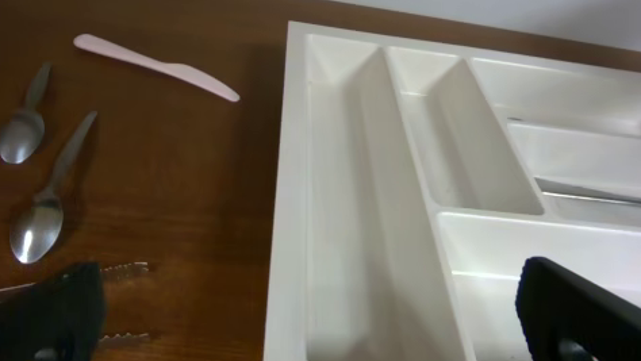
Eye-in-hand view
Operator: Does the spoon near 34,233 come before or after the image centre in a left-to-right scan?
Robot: before
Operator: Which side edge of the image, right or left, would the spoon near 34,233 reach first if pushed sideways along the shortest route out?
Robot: left
